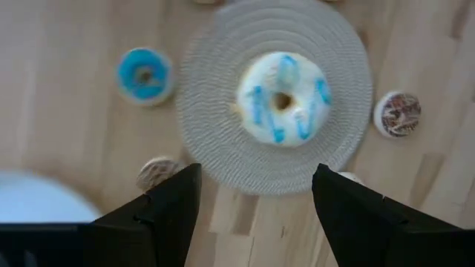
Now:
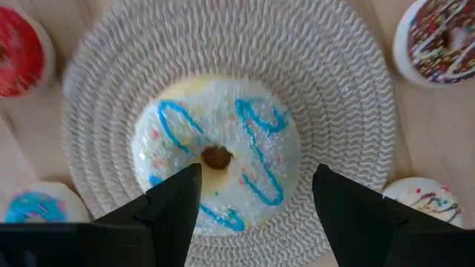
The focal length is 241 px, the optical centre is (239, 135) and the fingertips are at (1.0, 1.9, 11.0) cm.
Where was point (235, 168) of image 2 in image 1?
[297, 108]
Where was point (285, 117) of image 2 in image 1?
[330, 99]
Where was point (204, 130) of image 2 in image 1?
[298, 81]
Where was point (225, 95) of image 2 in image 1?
[314, 72]
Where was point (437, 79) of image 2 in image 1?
[389, 129]
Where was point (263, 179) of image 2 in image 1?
[305, 121]
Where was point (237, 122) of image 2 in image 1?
[313, 87]
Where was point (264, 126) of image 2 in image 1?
[322, 97]
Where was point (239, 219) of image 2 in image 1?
[282, 136]
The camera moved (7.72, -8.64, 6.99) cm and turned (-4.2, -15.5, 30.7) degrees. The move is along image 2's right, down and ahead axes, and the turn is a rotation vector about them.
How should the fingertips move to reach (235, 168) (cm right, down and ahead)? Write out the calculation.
In image 1: (297, 108)
Lens distortion: small
Corrected for the turn = (297, 108) rotated by (4.2, 15.5, -30.7) degrees = (340, 40)
Disparity in y = 40 − 168 = -128 px
Pixels from centre = 40 − 135 = -95 px
Depth = (focal length × move down − pixels from centre × move ahead) ÷ disparity = (241 × (-8.64) − (-95) × 6.99) ÷ (-128) = (-2082.24 − (-664.05)) ÷ (-128) = -1418.19 ÷ (-128) = 11.1 cm
Right of the camera = (x − centre x) × depth ÷ focal length = (235 − 239) × 11.1 ÷ 241 = -0.2 cm
Down from the camera = (y − centre y) × depth ÷ focal length = (168 − 135) × 11.1 ÷ 241 = 1.5 cm
Offset = (right, down, depth) − fingertips = (-0.2, 1.5, 11.1) − (1.0, 1.9, 11.0) = (-1.2, -0.4, 0.1) cm
Would the fingertips close on that exact spot? yes
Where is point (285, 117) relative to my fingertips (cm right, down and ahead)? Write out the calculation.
In image 1: (330, 99)
Lens distortion: small
Corrected for the turn = (330, 99) rotated by (4.2, 15.5, -30.7) degrees = (371, 8)
Disparity in y = 8 − 117 = -109 px
Pixels from centre = 8 − 135 = -127 px
Depth = (focal length × move down − pixels from centre × move ahead) ÷ disparity = (241 × (-8.64) − (-127) × 6.99) ÷ (-109) = (-2082.24 − (-887.73)) ÷ (-109) = -1194.51 ÷ (-109) = 11.0 cm
Right of the camera = (x − centre x) × depth ÷ focal length = (285 − 239) × 11.0 ÷ 241 = 2.1 cm
Down from the camera = (y − centre y) × depth ÷ focal length = (117 − 135) × 11.0 ÷ 241 = -0.8 cm
Offset = (right, down, depth) − fingertips = (2.1, -0.8, 11.0) − (1.0, 1.9, 11.0) = (1.1, -2.7, 0.0) cm
Would the fingertips close on that exact spot? no
